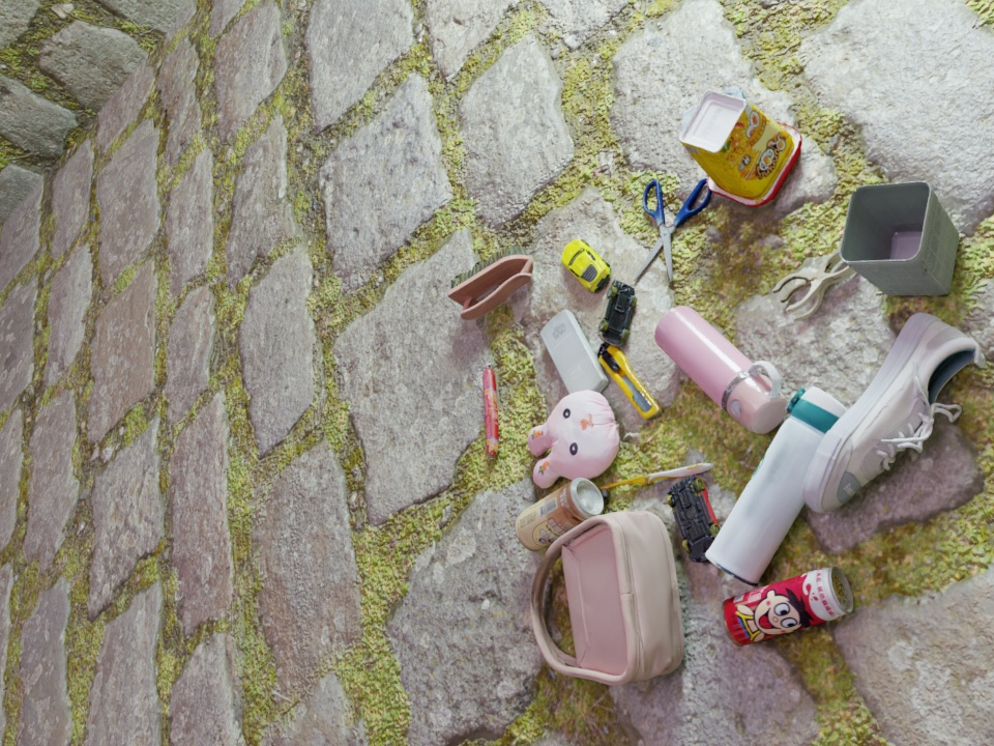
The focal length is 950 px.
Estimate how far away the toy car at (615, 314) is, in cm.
129.8
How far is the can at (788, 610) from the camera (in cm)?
100.9
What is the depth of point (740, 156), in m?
1.148
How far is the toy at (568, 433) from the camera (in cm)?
126.9
